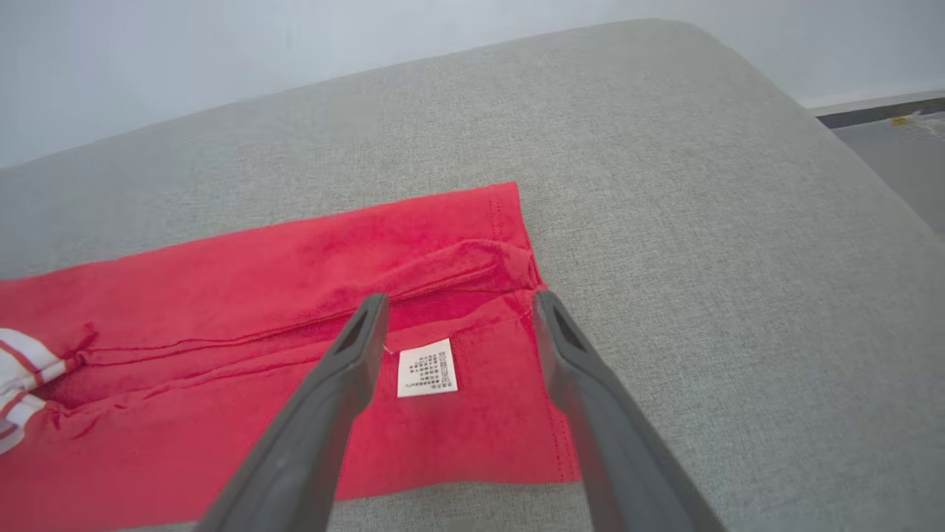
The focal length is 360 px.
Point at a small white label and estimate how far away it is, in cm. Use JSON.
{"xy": [427, 369], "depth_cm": 17.4}
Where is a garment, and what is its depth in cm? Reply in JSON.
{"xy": [258, 310], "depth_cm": 21.1}
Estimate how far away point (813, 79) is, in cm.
63.1
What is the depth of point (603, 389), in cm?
7.6
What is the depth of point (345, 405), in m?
0.078
